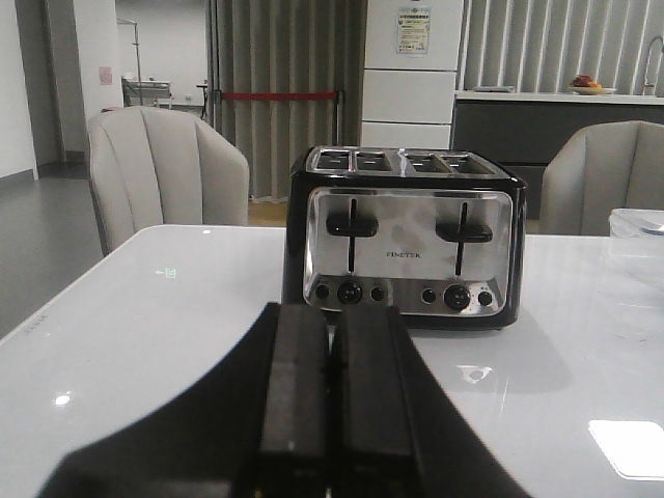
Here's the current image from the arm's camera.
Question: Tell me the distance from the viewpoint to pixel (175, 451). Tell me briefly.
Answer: Seen from the camera, pixel (175, 451) lies at a depth of 0.065m.

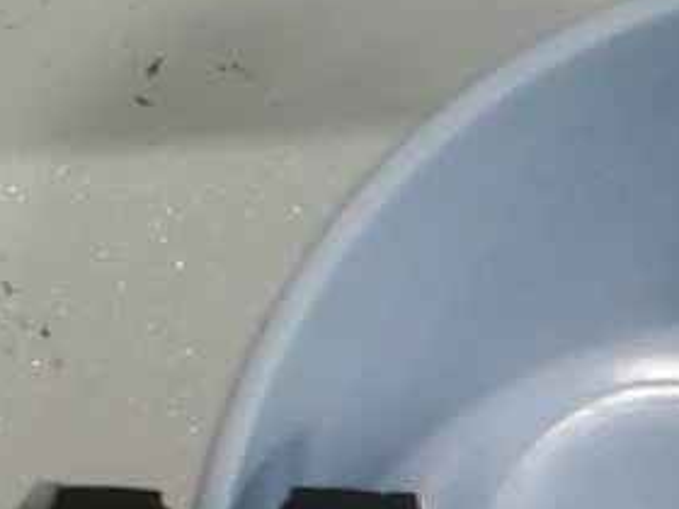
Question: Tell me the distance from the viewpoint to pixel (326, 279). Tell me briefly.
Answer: Seen from the camera, pixel (326, 279) lies at a depth of 0.116m.

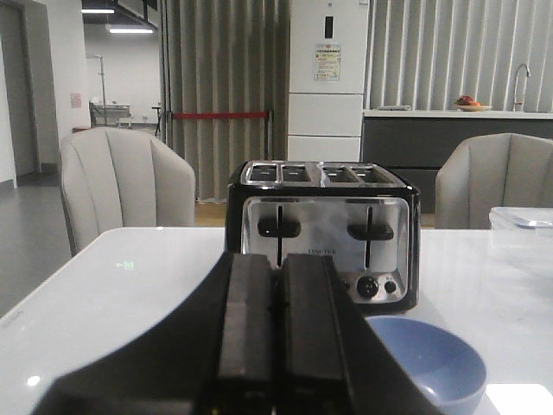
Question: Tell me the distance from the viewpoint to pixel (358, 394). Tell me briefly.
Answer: Seen from the camera, pixel (358, 394) lies at a depth of 0.068m.

